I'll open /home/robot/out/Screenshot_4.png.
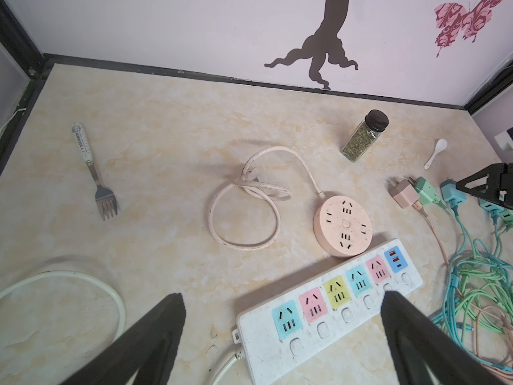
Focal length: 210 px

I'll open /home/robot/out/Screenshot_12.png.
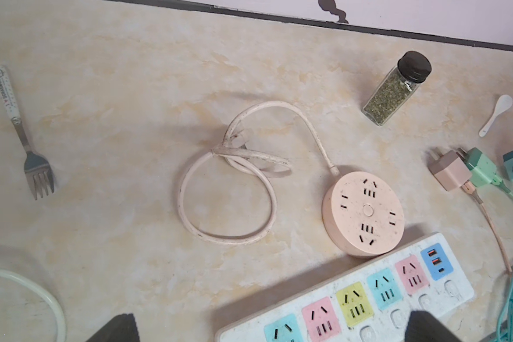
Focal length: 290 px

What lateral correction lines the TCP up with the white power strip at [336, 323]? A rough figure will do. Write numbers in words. Right seventy-one millimetres
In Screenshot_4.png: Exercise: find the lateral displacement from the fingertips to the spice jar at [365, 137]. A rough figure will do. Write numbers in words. Right one hundred seventy millimetres
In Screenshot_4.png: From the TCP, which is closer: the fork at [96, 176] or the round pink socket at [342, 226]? The round pink socket
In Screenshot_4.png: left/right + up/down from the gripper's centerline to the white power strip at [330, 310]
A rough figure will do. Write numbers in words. Right seventy millimetres / down one hundred ninety-eight millimetres
